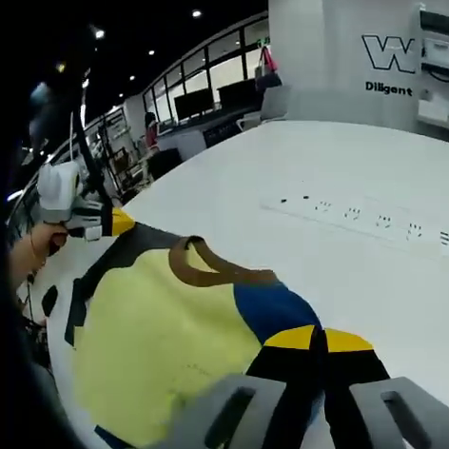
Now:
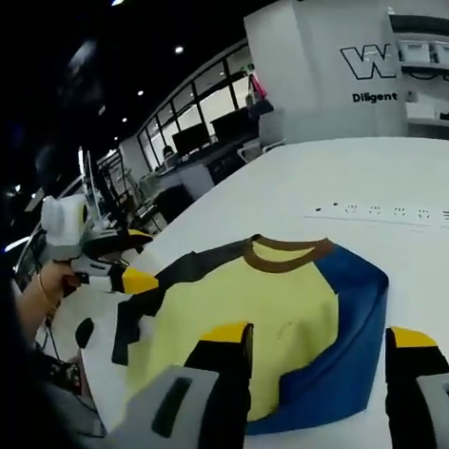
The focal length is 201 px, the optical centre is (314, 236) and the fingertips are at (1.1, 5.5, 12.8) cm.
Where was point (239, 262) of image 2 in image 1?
[163, 259]
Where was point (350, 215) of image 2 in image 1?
[319, 215]
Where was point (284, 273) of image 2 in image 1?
[197, 287]
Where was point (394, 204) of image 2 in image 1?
[379, 211]
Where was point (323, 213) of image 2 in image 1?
[288, 207]
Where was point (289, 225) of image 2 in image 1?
[246, 216]
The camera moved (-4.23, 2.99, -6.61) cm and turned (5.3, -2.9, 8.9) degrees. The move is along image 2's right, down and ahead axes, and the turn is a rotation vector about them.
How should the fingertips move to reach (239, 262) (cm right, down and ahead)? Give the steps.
Match in image 1: (163, 259)
Lens distortion: too large to triangulate
Estimated depth: about 28.8 cm
Right of the camera: about -11.5 cm
Down from the camera: about 3.9 cm
Offset = (right, down, depth) - fingertips = (-11.5, 3.9, 28.8) - (1.1, 5.5, 12.8) = (-12.6, -1.6, 16.0) cm
Between the fingers? no
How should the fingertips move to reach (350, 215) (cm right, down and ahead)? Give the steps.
Match in image 1: (319, 215)
Lens distortion: small
Without the rotation = (319, 215) rotated by (-5.3, 2.9, -8.9) degrees = (327, 232)
Disparity in x = 327 - 350 = -23 px
Pixels from centre = 327 - 314 = 13 px
Depth = (focal length * move right - pixels from centre * move ahead) / disparity = (201 * (-4.23) - 13 * (-6.61)) / (-23) = (-850.23 - (-85.93)) / (-23) = -764.3 / (-23) = 33.2 cm
Right of the camera = (x - centre x) * depth / focal length = (350 - 314) * 33.2 / 201 = 5.9 cm
Down from the camera = (y - centre y) * depth / focal length = (215 - 236) * 33.2 / 201 = -3.5 cm
Offset = (right, down, depth) - fingertips = (5.9, -3.5, 33.2) - (1.1, 5.5, 12.8) = (4.8, -9.0, 20.4) cm
Between the fingers? no
